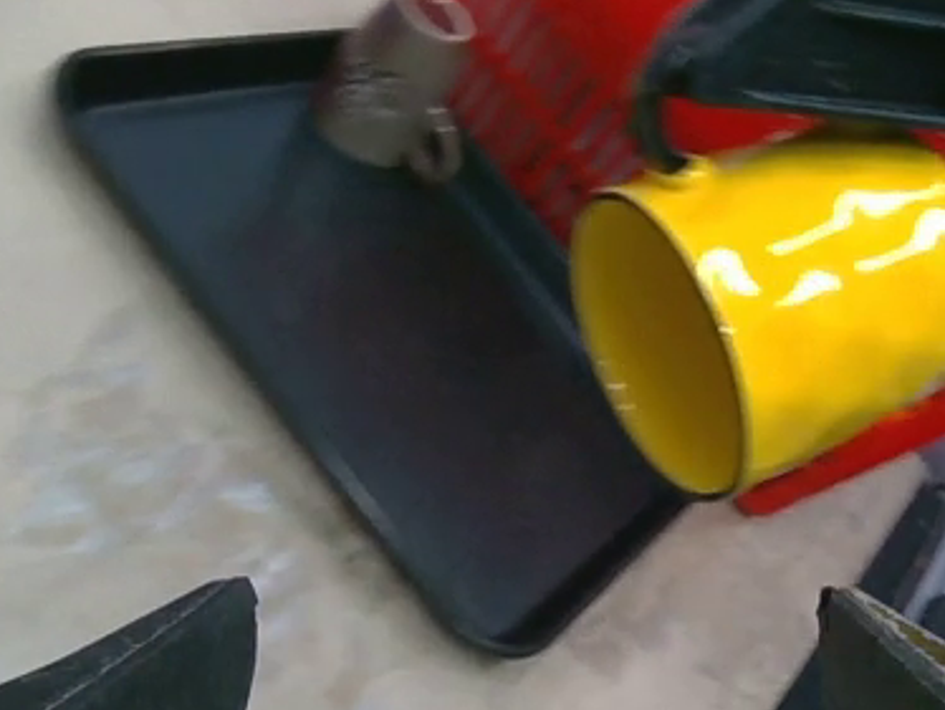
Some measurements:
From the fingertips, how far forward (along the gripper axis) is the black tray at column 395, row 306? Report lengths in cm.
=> The black tray at column 395, row 306: 31.6 cm.
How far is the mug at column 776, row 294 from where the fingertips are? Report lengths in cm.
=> Something like 11.2 cm.
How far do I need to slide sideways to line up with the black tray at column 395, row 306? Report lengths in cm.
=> About 9.0 cm to the left.
